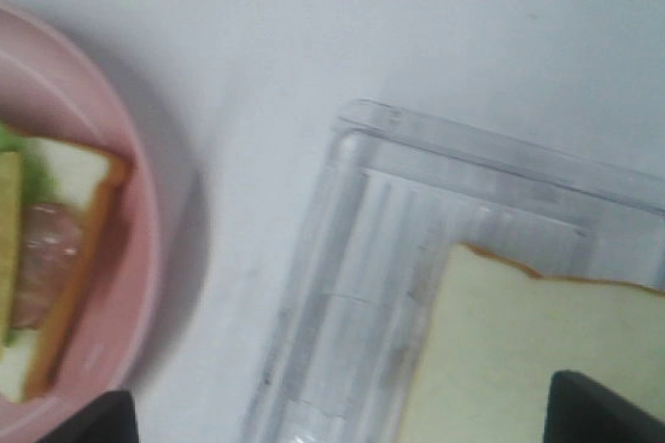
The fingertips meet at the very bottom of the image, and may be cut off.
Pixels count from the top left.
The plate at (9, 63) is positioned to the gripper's left.
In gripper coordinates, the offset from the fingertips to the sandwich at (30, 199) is 11 centimeters to the left, 1 centimeter up and 13 centimeters forward.
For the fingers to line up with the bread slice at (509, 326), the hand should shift 7 centimeters to the right.
